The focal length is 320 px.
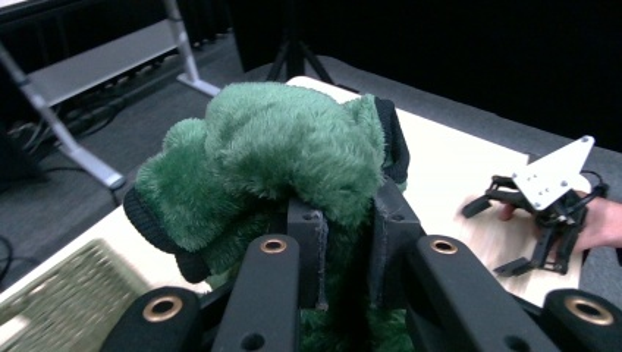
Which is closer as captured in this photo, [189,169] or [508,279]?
[189,169]

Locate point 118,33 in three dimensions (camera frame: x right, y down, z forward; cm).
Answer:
(-95.5, -70.9, 156.2)

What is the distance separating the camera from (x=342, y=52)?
6.450ft

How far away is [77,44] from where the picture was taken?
1454mm

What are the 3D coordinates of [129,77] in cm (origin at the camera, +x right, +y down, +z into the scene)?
(-115.4, -63.2, 201.3)

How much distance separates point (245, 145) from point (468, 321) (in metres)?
0.064

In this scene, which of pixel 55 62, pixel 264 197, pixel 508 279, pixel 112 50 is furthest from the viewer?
pixel 112 50

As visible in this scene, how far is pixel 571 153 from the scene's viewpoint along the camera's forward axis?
0.334 meters

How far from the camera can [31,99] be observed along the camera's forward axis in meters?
1.312

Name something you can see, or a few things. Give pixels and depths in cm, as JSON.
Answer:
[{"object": "plush fabric", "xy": [279, 154], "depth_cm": 8.4}]

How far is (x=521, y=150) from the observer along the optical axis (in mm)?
1466

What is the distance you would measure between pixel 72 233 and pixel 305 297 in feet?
4.987

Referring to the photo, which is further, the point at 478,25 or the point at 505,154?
the point at 478,25

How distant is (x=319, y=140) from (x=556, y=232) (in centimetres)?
42.3

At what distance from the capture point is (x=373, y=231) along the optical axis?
0.088 metres

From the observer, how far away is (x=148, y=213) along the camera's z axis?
0.103m

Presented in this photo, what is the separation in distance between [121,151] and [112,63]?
0.444m

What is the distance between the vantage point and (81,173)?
147.1 cm
